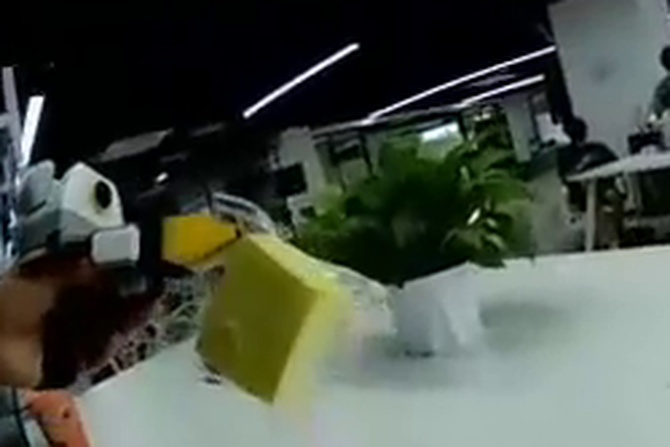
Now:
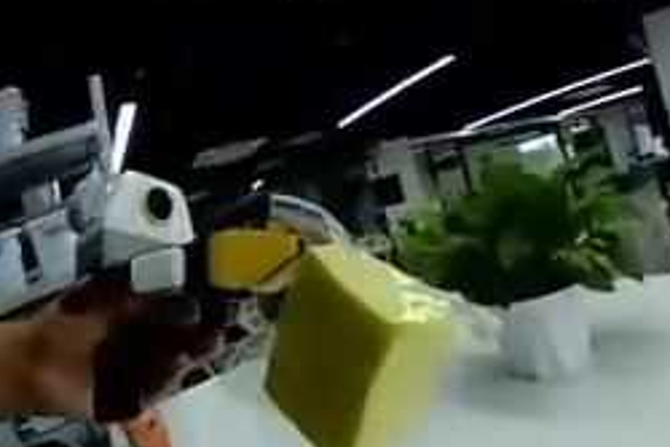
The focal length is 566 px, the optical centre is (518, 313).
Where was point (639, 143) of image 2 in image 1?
[540, 130]
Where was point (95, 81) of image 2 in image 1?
[7, 73]
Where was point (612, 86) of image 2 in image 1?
[515, 75]
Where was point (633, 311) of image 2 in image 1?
[524, 287]
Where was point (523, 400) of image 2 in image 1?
[420, 373]
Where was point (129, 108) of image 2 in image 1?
[37, 101]
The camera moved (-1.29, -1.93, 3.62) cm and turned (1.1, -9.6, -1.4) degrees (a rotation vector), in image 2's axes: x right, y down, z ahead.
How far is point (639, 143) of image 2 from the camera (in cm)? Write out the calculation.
Same point in image 1: (540, 130)
Lens distortion: too large to triangulate
Depth ≈ 547.7 cm
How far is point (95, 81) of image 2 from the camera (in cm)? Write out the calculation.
Same point in image 1: (7, 73)
Lens distortion: too large to triangulate
Depth ≈ 163.2 cm
